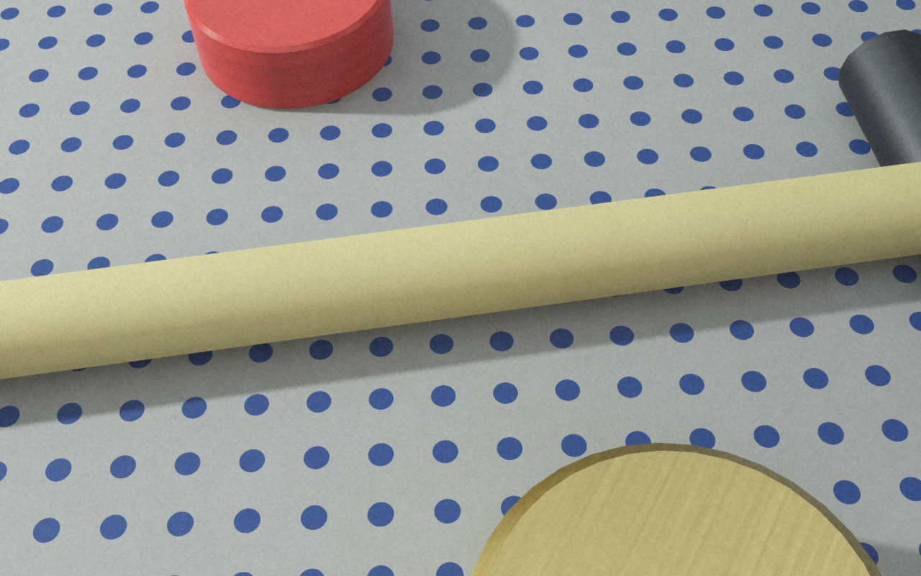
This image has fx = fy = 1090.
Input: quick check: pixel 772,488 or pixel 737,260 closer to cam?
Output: Pixel 772,488
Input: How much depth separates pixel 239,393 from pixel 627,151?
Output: 1.8 inches
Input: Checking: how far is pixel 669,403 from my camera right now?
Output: 10.8 inches
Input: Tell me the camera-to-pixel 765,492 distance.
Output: 8.8 inches
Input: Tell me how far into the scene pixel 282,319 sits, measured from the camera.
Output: 10.7 inches
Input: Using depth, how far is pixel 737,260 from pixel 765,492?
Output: 3.0 inches
